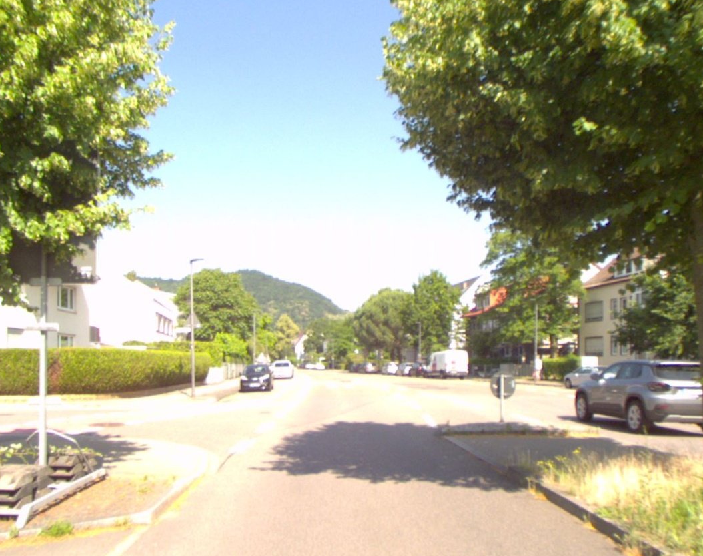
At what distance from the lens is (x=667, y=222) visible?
5.68 m

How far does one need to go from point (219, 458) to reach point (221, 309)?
5368 centimetres

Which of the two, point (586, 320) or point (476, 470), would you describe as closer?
point (476, 470)

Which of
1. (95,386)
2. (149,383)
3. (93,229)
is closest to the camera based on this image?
(93,229)

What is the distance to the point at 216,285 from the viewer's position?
6241 centimetres

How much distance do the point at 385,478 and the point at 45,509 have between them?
4.66 m

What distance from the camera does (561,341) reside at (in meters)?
60.4

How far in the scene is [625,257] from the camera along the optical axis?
20.7 ft

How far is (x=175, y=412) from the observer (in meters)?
18.6

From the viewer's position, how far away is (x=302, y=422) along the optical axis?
50.3 ft

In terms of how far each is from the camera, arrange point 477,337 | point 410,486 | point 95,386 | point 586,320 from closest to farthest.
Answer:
point 410,486 < point 95,386 < point 586,320 < point 477,337

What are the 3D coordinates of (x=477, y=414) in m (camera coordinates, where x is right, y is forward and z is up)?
(3.79, 18.19, -4.19)

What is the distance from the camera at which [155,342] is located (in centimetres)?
4537

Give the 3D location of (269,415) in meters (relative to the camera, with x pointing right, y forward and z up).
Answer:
(-2.43, 17.34, -4.06)

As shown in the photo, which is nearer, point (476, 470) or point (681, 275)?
point (681, 275)

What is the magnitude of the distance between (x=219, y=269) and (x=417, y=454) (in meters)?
57.5

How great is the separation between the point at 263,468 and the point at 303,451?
67.5 inches

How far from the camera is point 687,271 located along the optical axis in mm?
6381

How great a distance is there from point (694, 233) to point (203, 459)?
799 centimetres

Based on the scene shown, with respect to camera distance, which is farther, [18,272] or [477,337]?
[477,337]

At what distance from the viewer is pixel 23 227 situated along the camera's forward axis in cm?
602

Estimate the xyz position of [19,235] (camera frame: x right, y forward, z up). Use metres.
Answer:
(-3.25, 5.87, 0.39)

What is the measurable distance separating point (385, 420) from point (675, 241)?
1142 cm
